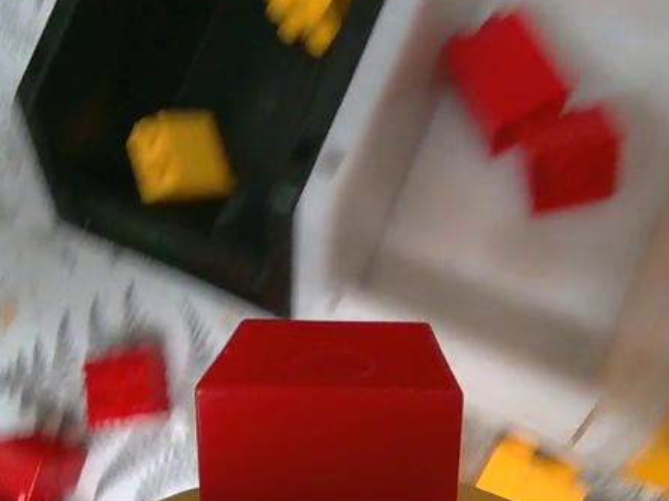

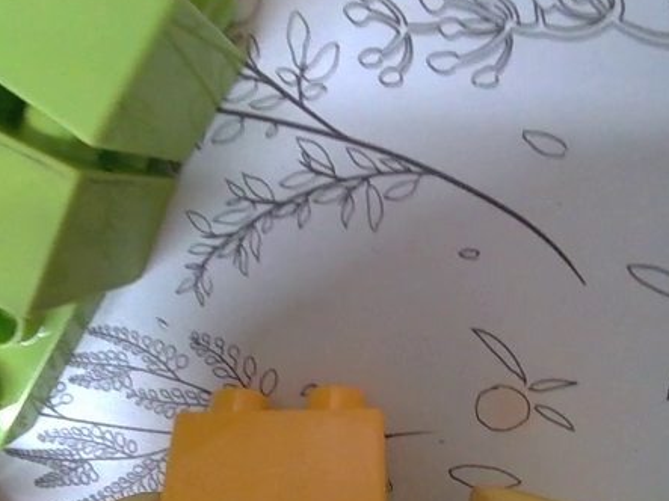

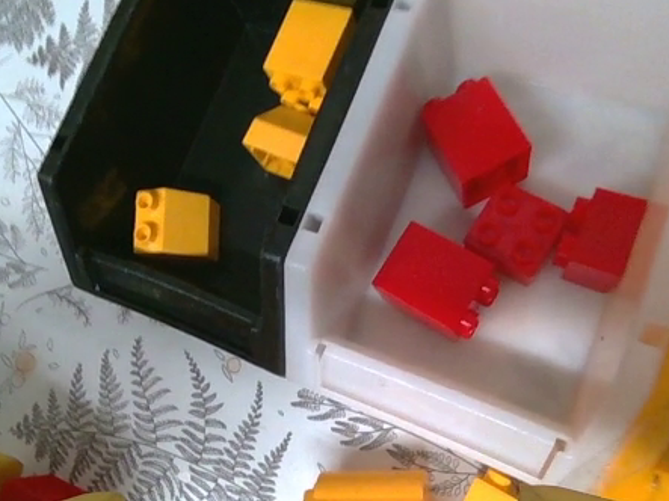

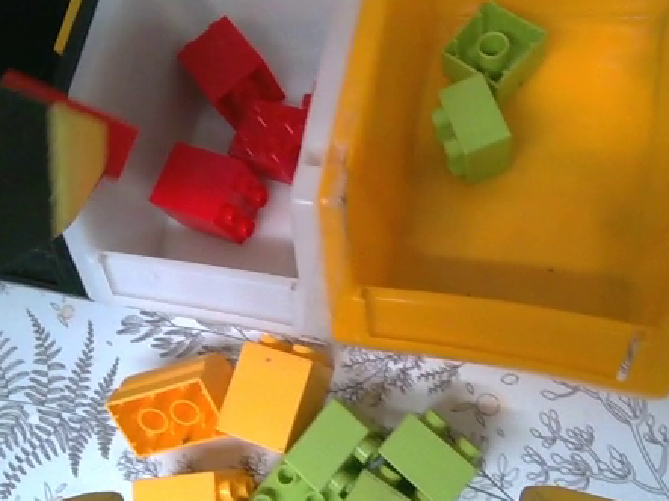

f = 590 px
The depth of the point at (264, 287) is 0.234 metres.
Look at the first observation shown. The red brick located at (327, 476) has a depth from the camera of 0.064 metres.
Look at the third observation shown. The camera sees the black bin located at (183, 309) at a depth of 0.257 metres.
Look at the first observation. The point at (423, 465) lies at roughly 0.064 metres from the camera.
